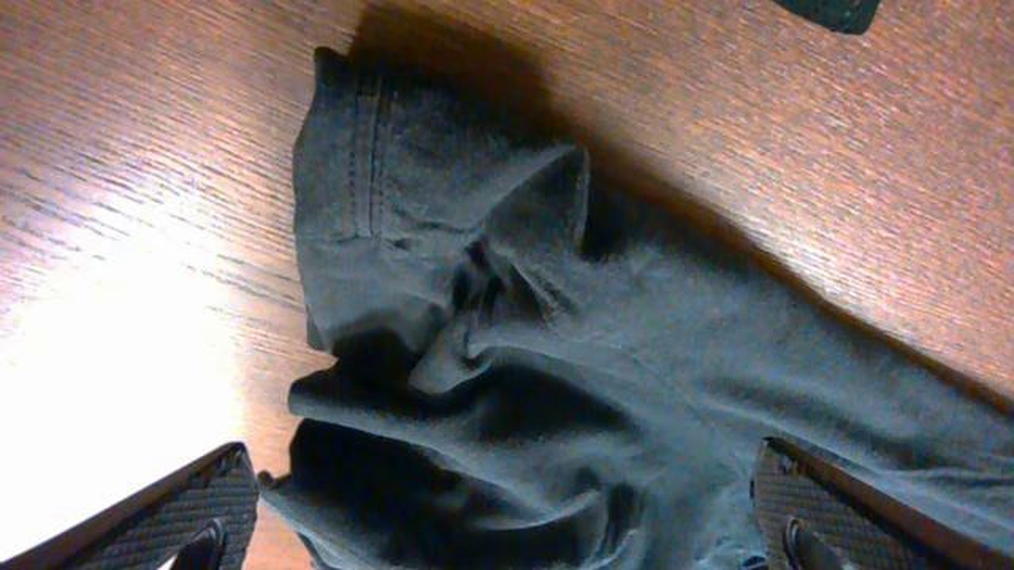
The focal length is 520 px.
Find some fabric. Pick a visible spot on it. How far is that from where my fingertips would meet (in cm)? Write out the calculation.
Where the fingertips would meet: at (503, 468), depth ≈ 9.5 cm
Fabric: at (579, 355), depth ≈ 18.3 cm
Ahead = object depth - fingertip depth = 18.3 - 9.5 = 8.8 cm
Right of the fingertips ≈ 2.6 cm
Down from the fingertips ≈ -0.9 cm
Total distance = √(ahead² + right² + down²) = √(8.8² + 2.6² + (-0.9)²) = 9.2 cm
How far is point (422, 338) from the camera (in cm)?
17.7
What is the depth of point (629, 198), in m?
0.152
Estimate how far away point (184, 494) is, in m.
0.074
